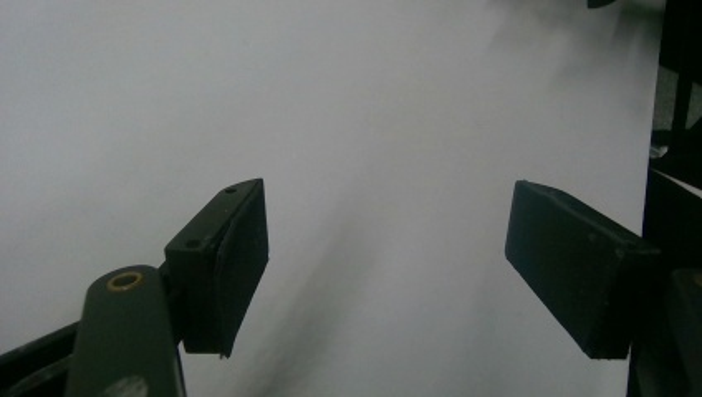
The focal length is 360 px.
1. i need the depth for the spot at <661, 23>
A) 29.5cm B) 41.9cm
A) 29.5cm
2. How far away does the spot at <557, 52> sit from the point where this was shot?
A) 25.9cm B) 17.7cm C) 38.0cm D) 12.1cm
A) 25.9cm
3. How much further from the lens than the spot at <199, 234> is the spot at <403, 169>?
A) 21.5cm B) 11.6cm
B) 11.6cm
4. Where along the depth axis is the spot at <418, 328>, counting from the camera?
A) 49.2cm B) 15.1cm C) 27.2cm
B) 15.1cm
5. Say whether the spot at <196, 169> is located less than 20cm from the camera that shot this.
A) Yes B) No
A) Yes
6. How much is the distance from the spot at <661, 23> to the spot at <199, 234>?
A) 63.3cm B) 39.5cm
B) 39.5cm
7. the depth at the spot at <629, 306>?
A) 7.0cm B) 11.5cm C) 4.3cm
A) 7.0cm
